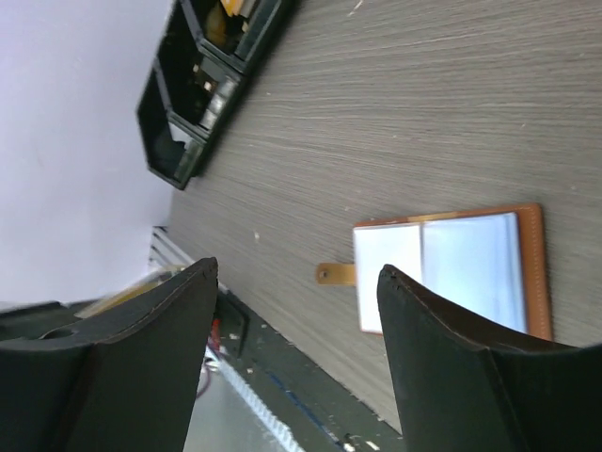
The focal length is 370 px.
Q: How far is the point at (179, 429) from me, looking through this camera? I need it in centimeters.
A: 10.6
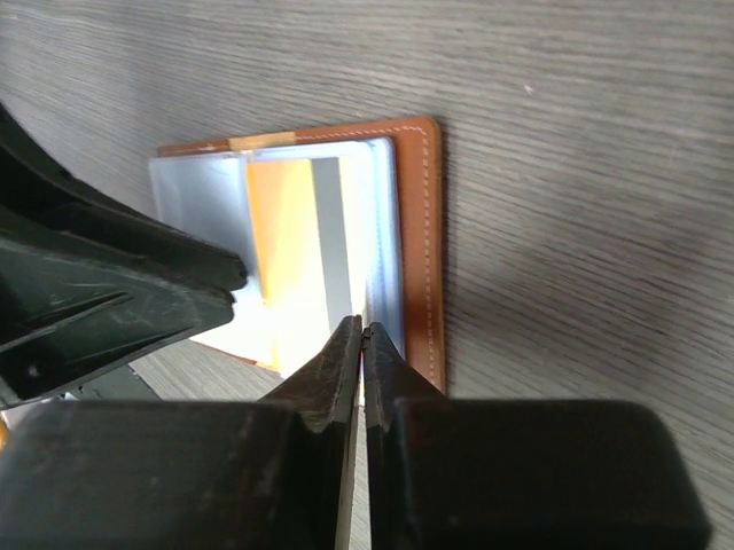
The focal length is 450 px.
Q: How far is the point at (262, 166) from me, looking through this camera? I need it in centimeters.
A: 16.6
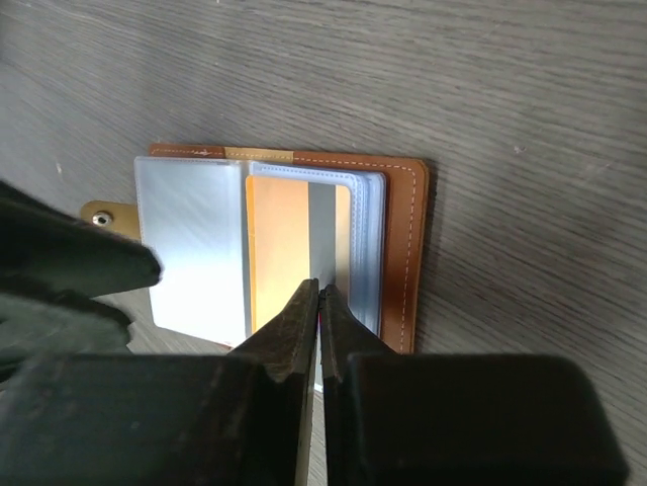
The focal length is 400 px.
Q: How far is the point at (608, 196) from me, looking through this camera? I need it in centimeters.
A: 9.9
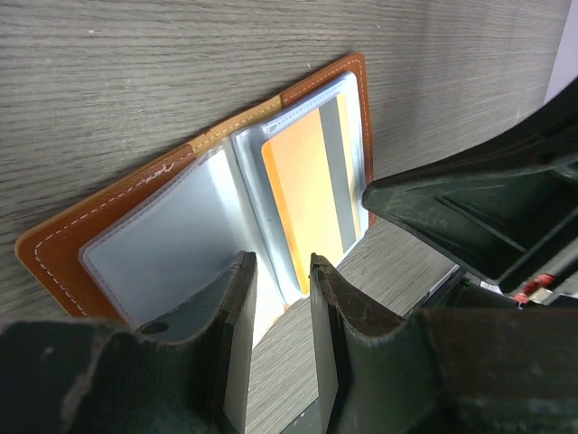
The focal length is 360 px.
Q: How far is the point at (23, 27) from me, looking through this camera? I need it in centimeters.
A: 8.3
